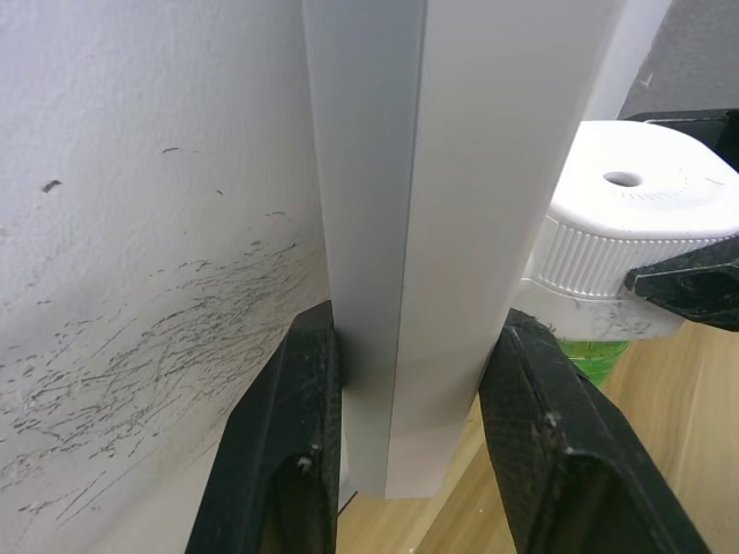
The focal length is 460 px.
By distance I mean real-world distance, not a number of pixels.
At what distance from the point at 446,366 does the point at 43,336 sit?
10.2 cm

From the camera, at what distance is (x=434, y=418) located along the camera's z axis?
0.298ft

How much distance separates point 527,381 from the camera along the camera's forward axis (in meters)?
0.067

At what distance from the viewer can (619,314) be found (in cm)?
11.7

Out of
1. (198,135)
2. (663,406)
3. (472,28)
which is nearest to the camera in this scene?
(472,28)

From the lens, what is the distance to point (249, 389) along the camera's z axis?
68 millimetres

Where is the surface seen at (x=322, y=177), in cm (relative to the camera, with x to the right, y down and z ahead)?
(-0.6, -1.3, 6.1)

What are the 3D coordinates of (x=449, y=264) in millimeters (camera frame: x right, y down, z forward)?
(11, -1, 63)

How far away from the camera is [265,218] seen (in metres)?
0.161

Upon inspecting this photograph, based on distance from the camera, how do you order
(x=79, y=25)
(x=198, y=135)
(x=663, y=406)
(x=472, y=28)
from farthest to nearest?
(x=663, y=406) → (x=198, y=135) → (x=79, y=25) → (x=472, y=28)

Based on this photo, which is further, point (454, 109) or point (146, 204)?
point (146, 204)

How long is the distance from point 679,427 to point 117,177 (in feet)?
1.525

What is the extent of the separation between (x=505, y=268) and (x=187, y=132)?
97 mm

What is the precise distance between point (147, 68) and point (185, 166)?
0.027 m

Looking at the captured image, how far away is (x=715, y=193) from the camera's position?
4.44 inches

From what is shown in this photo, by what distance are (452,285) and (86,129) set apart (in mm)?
89

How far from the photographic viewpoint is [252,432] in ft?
0.205

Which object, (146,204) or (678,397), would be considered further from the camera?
(678,397)

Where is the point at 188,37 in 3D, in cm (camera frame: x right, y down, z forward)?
(-4.4, -5.7, 11.1)

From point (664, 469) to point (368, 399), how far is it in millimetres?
388

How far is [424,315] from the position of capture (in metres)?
0.069

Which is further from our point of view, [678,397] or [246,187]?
[678,397]

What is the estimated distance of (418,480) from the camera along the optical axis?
113 mm
